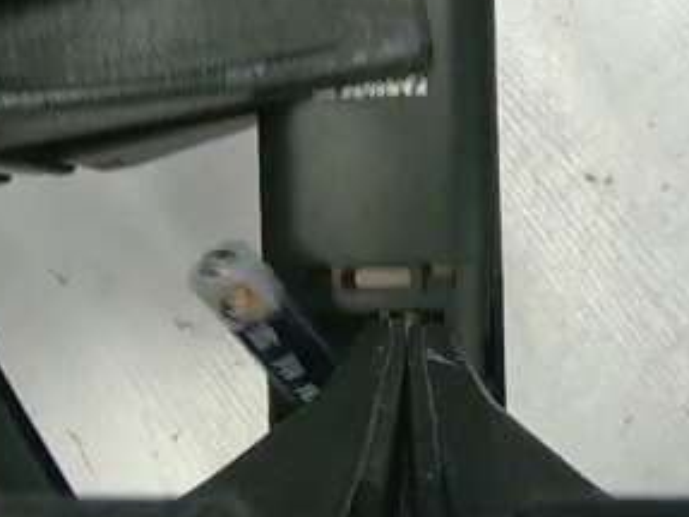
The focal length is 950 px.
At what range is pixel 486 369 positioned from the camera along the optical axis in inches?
6.04

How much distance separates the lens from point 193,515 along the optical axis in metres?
0.039

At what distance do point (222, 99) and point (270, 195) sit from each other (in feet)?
0.057

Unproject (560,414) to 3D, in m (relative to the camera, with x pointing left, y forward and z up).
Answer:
(-0.073, 0.316, -0.052)

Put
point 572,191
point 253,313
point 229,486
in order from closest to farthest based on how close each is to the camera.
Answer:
point 229,486 → point 253,313 → point 572,191

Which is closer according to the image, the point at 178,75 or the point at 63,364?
the point at 178,75

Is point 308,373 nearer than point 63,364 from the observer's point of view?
Yes

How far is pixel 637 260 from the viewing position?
31.8 cm

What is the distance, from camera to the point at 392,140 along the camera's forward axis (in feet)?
0.489

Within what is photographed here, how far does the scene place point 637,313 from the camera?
0.315 meters

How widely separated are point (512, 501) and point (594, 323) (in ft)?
0.812

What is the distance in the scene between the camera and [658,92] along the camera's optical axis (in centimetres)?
32.5

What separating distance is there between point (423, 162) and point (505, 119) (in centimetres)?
19.6

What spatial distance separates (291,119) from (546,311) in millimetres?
190

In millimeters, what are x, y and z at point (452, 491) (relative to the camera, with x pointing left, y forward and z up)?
(-10, 83, -20)

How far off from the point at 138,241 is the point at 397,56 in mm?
232

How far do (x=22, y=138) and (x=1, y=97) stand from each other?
13 mm

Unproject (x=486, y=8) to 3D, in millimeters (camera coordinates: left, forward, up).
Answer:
(-23, 152, 41)

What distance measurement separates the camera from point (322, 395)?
0.366 feet

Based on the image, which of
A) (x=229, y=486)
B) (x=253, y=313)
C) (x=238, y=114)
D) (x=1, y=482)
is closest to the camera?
(x=229, y=486)

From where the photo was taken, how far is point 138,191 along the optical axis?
361 mm

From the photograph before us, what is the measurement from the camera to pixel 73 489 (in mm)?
348

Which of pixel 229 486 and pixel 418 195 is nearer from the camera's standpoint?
pixel 229 486
